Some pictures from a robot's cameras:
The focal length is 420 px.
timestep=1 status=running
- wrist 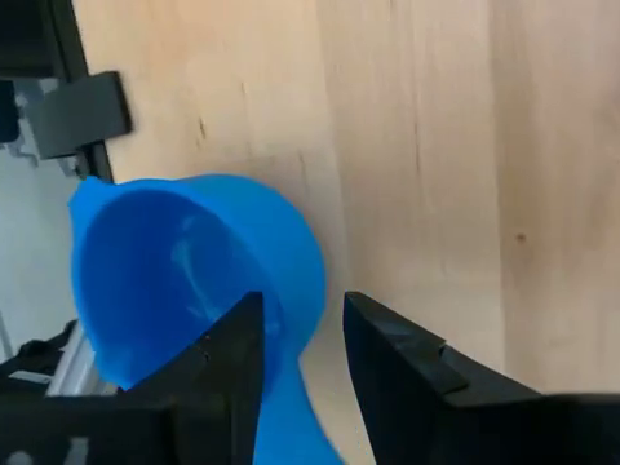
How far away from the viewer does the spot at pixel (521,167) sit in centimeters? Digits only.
12.0
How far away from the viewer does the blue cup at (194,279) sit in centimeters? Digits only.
16.4
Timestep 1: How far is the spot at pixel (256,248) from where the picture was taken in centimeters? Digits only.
10.3
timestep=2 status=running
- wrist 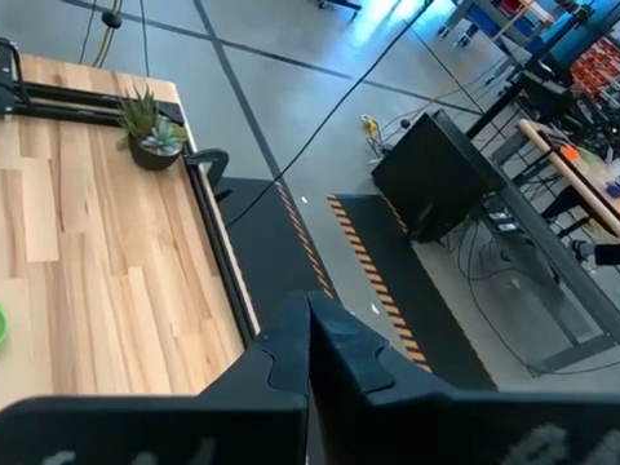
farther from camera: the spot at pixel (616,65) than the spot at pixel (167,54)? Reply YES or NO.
YES
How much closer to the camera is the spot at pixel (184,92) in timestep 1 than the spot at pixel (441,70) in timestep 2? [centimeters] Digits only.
493.4
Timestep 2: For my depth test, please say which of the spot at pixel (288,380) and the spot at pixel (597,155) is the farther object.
spot at pixel (597,155)
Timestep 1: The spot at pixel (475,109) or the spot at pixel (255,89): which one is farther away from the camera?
spot at pixel (255,89)
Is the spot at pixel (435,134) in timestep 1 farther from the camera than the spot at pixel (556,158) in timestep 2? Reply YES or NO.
NO
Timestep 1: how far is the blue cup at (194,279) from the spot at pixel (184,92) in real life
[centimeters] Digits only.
7.2
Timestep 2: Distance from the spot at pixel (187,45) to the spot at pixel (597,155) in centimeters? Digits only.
262.9
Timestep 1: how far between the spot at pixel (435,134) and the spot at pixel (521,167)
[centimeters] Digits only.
2.4
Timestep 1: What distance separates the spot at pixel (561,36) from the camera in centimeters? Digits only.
11.0
